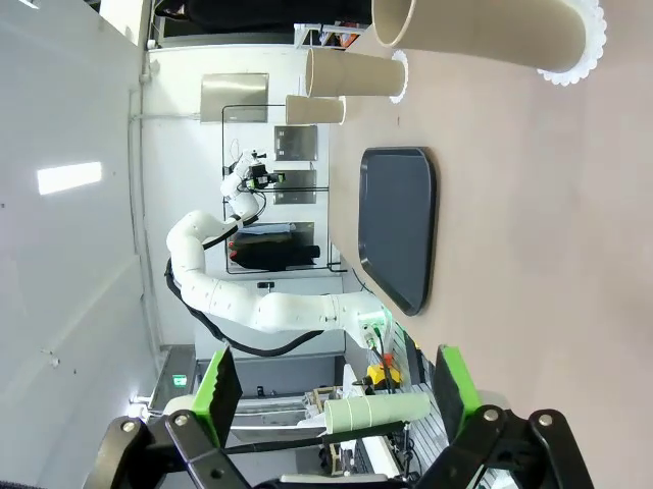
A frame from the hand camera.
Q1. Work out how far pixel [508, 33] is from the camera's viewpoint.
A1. 19.7 cm

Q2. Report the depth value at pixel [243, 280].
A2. 445.2 cm

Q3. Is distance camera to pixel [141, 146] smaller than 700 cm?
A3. Yes

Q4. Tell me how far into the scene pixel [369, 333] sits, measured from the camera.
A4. 109.1 cm

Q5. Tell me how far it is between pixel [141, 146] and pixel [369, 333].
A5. 391.2 cm

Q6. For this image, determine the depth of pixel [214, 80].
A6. 386.5 cm

